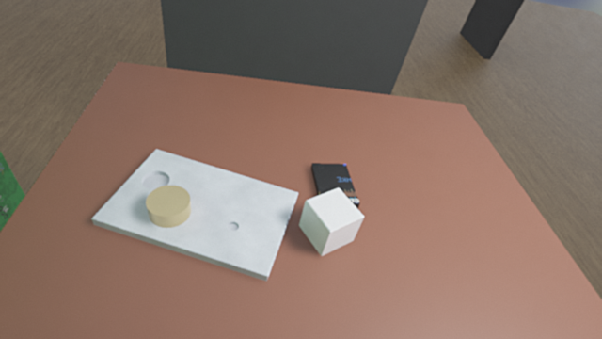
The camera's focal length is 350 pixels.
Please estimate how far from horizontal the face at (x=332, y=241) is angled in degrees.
90 deg

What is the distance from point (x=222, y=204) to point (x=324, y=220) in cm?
10 cm

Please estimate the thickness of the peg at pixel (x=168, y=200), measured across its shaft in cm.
4 cm

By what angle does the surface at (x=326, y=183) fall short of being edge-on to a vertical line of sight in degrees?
90 deg

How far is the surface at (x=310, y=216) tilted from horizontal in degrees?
89 deg

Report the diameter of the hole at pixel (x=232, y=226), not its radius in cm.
1 cm

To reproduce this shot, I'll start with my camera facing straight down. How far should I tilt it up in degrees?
47 deg

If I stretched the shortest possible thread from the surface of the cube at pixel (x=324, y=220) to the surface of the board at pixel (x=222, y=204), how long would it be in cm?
1 cm

